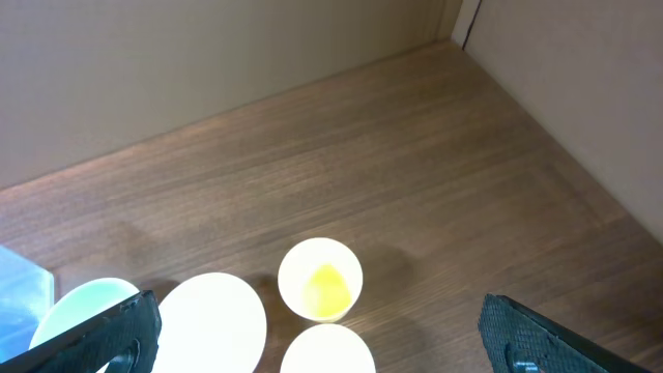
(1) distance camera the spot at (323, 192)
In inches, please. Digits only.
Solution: 17.9
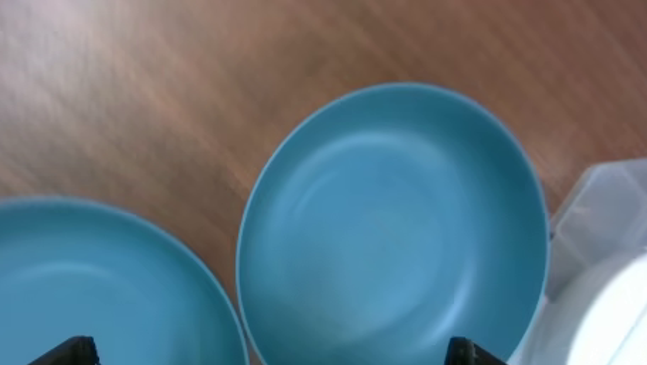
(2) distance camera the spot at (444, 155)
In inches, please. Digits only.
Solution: 12.3
